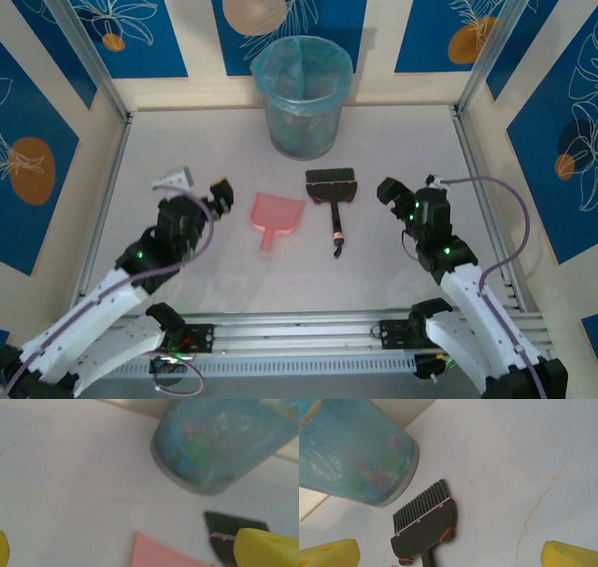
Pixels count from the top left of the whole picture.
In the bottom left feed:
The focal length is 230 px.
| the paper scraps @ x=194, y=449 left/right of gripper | right |
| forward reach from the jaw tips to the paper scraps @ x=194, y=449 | 307 millimeters |
